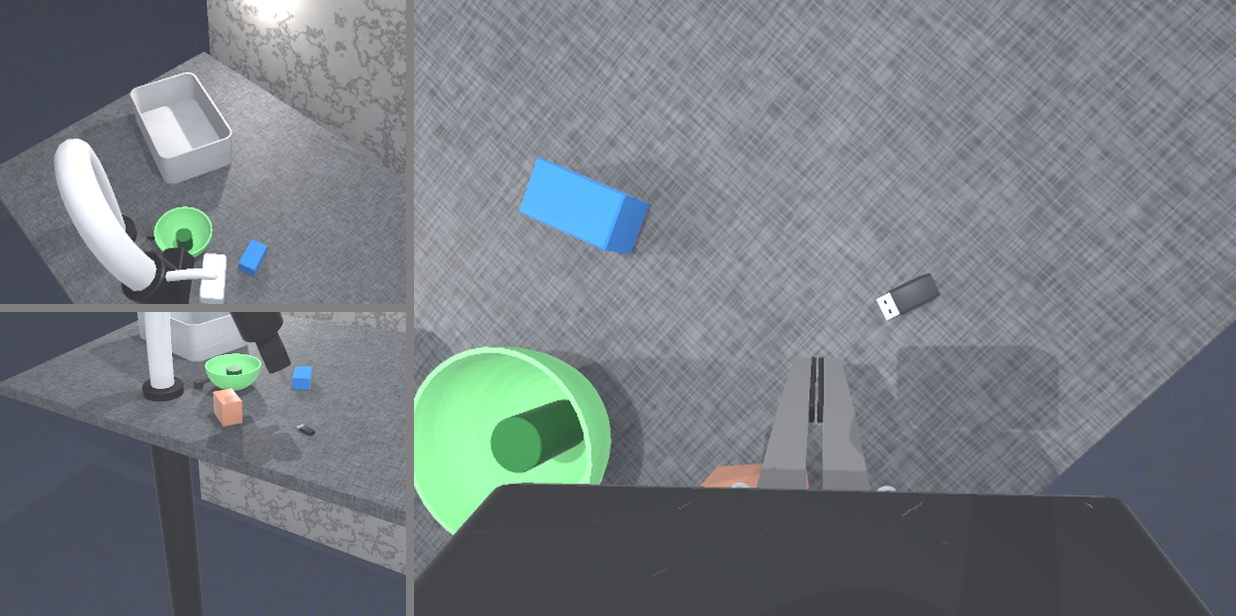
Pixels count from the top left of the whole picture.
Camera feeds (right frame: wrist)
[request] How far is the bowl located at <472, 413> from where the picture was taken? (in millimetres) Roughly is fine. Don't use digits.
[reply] two hundred sixty-one millimetres
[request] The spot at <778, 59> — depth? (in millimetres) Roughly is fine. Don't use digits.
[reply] two hundred forty-seven millimetres
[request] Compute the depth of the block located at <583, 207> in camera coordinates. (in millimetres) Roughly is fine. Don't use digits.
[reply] two hundred thirty-eight millimetres
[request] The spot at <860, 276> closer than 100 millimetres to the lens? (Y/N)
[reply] N
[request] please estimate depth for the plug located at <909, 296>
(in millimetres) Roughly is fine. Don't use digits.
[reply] two hundred thirty-five millimetres
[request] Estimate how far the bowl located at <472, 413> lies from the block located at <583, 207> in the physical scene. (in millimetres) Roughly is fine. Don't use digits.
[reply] one hundred fifty-seven millimetres
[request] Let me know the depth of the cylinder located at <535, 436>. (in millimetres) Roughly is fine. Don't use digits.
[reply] two hundred thirty-two millimetres
